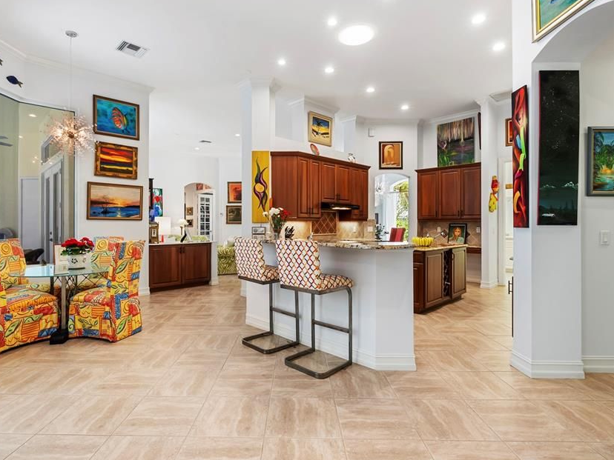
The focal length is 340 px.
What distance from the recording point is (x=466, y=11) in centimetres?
369

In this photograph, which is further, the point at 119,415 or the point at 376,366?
the point at 376,366

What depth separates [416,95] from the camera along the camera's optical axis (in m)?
6.14

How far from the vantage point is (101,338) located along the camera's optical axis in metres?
3.48

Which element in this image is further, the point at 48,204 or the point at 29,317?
the point at 48,204

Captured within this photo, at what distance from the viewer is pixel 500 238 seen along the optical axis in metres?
6.79

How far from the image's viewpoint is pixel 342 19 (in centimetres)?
374

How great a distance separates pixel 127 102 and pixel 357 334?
504cm

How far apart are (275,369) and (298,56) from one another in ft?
13.0

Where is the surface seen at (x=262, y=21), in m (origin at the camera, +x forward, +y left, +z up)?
(3.72, 0.51, 2.36)

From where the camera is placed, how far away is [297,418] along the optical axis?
215 centimetres

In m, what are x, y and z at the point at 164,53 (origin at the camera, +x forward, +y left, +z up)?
(4.36, 1.92, 2.37)

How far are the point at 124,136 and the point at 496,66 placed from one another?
228 inches

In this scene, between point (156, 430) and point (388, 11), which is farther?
point (388, 11)

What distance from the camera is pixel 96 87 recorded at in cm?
496

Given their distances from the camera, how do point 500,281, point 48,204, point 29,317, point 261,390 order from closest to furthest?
point 261,390, point 29,317, point 48,204, point 500,281

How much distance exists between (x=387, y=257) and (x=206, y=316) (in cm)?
266

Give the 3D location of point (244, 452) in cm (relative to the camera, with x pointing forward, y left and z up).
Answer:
(182, 34, -119)

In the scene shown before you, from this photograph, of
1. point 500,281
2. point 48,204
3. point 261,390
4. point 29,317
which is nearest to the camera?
point 261,390

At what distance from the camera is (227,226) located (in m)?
11.2

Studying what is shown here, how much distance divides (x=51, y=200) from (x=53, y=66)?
192 centimetres

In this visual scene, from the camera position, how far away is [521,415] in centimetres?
227

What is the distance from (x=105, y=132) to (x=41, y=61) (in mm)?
1178
